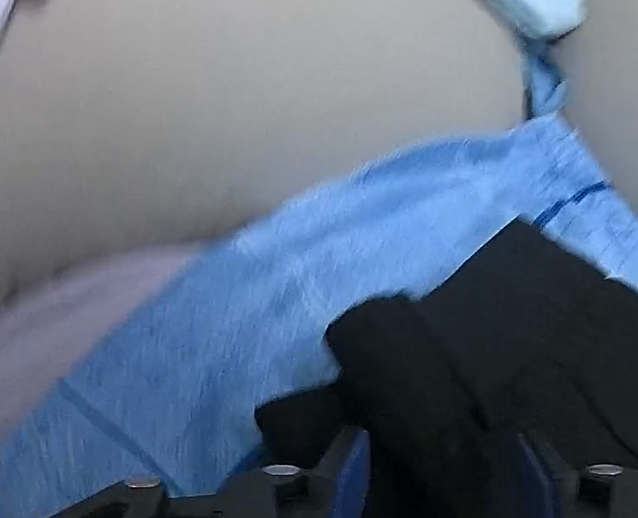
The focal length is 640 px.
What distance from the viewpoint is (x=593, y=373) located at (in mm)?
197

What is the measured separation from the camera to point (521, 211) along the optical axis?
410mm

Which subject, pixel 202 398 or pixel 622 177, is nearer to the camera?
pixel 202 398

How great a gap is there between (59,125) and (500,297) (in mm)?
160

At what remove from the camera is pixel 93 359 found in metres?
0.180

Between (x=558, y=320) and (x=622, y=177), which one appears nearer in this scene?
(x=558, y=320)

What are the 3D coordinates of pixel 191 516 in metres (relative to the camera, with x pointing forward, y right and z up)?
(0.092, -0.021, -0.039)

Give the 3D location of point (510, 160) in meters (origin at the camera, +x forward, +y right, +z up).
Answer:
(0.452, 0.139, 0.074)

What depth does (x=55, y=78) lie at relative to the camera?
18.8 centimetres

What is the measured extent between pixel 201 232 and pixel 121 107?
6.5 cm

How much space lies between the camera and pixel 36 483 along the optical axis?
146 mm

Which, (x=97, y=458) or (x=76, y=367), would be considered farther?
(x=76, y=367)

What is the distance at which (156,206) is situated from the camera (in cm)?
23.2

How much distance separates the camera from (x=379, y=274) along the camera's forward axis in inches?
10.71

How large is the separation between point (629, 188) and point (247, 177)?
1.264ft

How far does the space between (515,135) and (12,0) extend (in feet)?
1.250

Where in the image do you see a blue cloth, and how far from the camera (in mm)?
(175, 348), 192 mm

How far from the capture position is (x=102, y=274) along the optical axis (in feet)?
0.715
